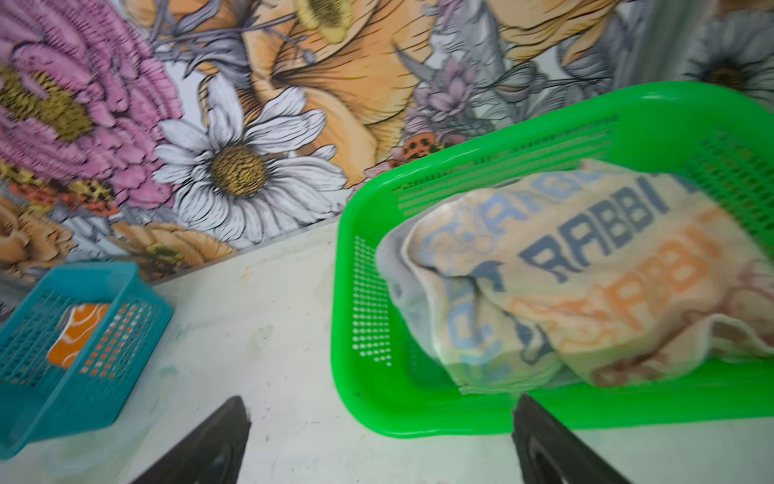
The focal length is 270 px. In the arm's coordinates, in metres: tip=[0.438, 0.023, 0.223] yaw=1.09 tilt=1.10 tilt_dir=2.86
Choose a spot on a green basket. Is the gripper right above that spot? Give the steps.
Green basket: pixel (418, 418)
Spot straight below the gripper: (440, 430)
Error right in the image ~ -0.015 m
Error up in the image ~ 0.008 m
Image right, in the arm's axes = (cos(yaw), sin(yaw)) = (cos(1.09), sin(1.09)) = (0.462, 0.887)
Image up, in the arm's axes = (-sin(yaw), cos(yaw)) = (-0.887, 0.462)
Move = error right * image right + error up * image up = -0.015 * (0.462, 0.887) + 0.008 * (-0.887, 0.462) = (-0.014, -0.010) m
New position = tip + move = (0.438, 0.023) + (-0.014, -0.010) = (0.424, 0.013) m
Distance to move = sqrt((-0.014)**2 + (-0.010)**2) = 0.017 m
Lined up (within 0.02 m)? 0.017 < 0.02, so yes
